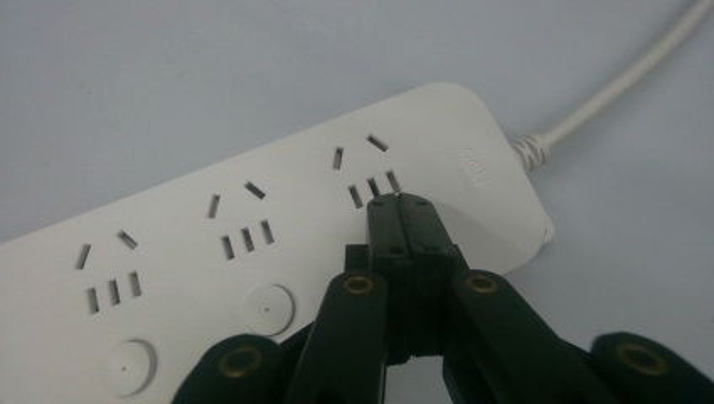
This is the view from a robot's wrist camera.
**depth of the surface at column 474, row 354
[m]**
0.060m

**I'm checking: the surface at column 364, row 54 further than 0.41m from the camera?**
Nope

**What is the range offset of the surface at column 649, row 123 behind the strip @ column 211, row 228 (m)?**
0.039m

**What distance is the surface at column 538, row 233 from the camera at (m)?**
0.114m

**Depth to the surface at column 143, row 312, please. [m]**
0.110m

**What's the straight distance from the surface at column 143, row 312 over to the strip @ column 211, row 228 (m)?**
0.031m

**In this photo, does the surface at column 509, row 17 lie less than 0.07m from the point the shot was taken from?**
Nope

